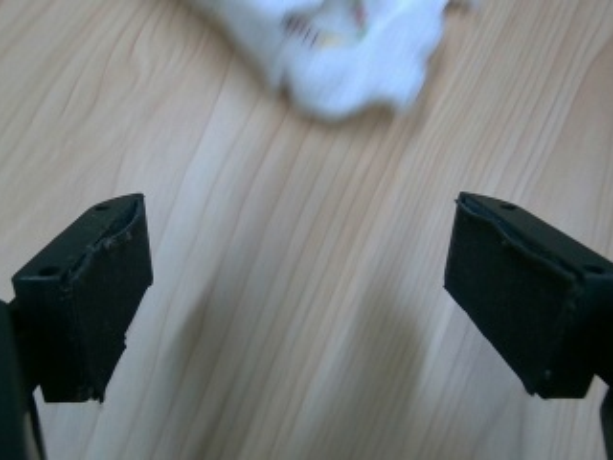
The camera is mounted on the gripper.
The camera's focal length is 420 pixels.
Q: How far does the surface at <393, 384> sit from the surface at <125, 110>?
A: around 12 centimetres
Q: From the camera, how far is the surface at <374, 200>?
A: around 14 centimetres
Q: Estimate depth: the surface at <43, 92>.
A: around 14 centimetres
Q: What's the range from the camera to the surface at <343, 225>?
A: around 13 centimetres
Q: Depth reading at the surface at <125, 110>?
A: around 14 centimetres
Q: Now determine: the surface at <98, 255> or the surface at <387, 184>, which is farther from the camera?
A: the surface at <387, 184>
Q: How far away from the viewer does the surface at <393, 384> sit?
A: around 12 centimetres
